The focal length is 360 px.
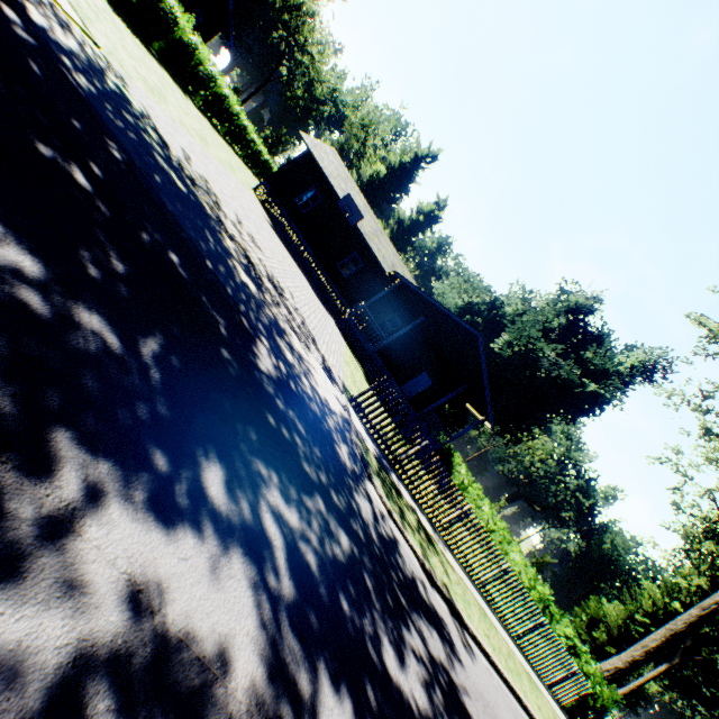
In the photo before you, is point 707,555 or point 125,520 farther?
point 707,555

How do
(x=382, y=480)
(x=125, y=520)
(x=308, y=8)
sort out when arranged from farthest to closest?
(x=308, y=8) > (x=382, y=480) > (x=125, y=520)

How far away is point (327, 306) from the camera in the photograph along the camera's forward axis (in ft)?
77.2

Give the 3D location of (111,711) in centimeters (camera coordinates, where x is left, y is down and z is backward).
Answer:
(103, 147, -150)

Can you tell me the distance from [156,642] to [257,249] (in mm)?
11306

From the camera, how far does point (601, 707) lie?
1256 centimetres

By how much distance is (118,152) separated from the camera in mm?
5363

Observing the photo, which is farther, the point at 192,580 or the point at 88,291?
the point at 88,291

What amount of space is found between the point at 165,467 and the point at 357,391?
1087 cm

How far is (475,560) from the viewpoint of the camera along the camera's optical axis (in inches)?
444

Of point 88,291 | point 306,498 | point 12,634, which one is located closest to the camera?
point 12,634

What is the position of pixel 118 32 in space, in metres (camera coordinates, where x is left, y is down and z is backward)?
(8.12, -11.03, -12.11)

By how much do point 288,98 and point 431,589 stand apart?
224 ft

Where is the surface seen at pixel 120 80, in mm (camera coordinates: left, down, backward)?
(5473, -6401, -8242)

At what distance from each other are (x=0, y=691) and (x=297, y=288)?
47.3 feet

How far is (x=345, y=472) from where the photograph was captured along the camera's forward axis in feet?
20.4

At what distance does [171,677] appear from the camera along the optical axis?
5.85 ft

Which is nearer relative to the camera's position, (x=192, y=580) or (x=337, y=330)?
(x=192, y=580)

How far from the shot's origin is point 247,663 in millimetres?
2227

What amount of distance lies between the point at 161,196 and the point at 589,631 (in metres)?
78.5

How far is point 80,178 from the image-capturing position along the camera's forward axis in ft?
12.8

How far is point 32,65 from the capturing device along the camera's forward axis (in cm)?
442

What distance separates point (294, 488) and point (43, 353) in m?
2.75
